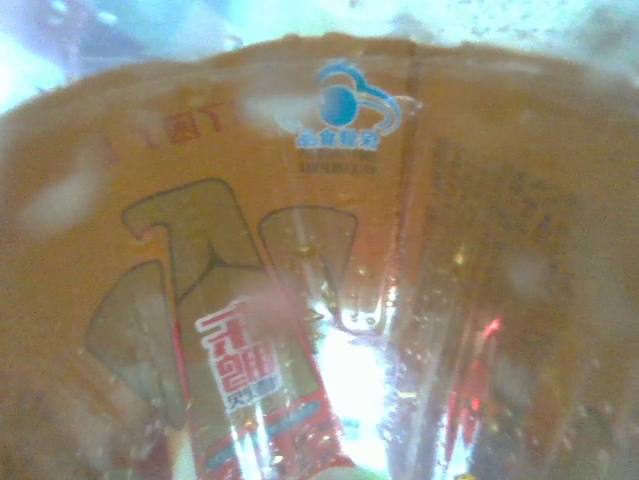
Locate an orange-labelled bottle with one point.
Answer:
(301, 300)

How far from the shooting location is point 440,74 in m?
0.208
